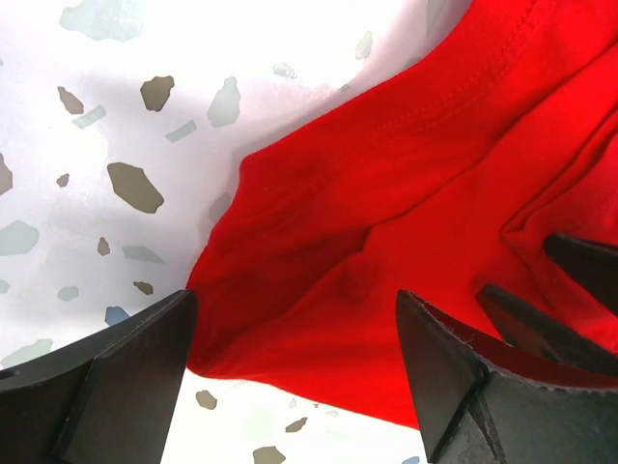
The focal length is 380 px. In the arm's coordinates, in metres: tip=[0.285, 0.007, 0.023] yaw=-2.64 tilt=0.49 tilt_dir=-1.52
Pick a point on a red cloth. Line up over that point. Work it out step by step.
Red cloth: at (428, 188)
Spot straight below the gripper: (291, 290)
Offset right in the picture ≈ 0.056 m
Offset up in the picture ≈ 0.039 m
Picture right, in the arm's axes = (cos(yaw), sin(yaw)) = (cos(-2.64), sin(-2.64)) = (-0.877, -0.481)
Picture up, in the arm's axes = (-sin(yaw), cos(yaw)) = (0.481, -0.877)
Move = offset right × picture right + offset up × picture up = 0.056 × (-0.877, -0.481) + 0.039 × (0.481, -0.877) = (-0.030, -0.061) m
New position = tip + move = (0.285, 0.007) + (-0.030, -0.061) = (0.255, -0.054) m
Distance to move = √((-0.030)² + (-0.061)²) = 0.068 m
Lined up already (within 0.02 m)? 0.068 ≥ 0.02, so no
